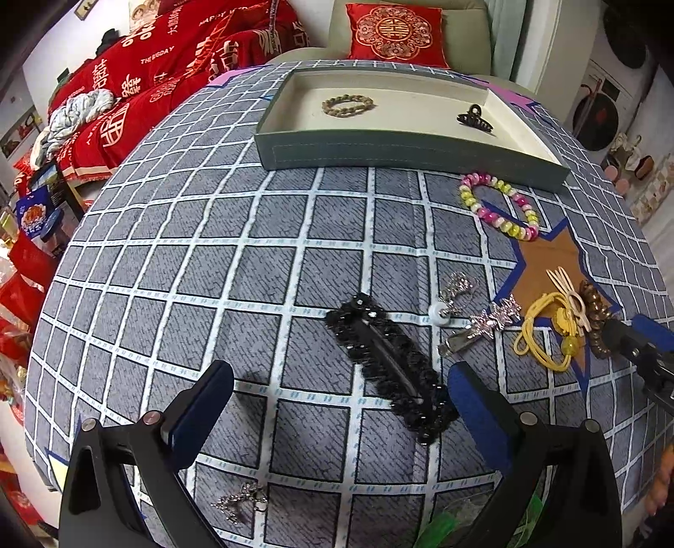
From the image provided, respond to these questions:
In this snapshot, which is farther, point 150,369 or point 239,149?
point 239,149

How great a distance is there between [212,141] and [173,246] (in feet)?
0.49

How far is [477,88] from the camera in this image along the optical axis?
259mm

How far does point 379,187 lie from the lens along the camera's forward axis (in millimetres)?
177

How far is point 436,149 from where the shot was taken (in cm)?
16.8

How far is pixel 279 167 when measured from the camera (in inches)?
7.43

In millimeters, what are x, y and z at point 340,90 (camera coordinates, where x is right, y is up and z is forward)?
(1, 268, 277)

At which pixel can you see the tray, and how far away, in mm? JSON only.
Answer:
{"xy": [404, 148], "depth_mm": 171}

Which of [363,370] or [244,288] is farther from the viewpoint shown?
[244,288]

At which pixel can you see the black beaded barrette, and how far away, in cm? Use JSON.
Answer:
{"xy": [391, 367], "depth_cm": 11.5}

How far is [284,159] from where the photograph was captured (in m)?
0.18

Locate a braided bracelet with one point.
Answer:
(349,106)

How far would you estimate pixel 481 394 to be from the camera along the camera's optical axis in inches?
3.08

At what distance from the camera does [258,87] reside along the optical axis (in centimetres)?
30.9

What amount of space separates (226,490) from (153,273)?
0.14m

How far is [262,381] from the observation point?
0.12 metres

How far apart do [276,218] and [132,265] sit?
121 millimetres

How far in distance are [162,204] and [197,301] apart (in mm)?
116

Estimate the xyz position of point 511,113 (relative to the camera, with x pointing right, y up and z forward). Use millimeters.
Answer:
(226, 230, 228)

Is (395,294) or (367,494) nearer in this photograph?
(367,494)
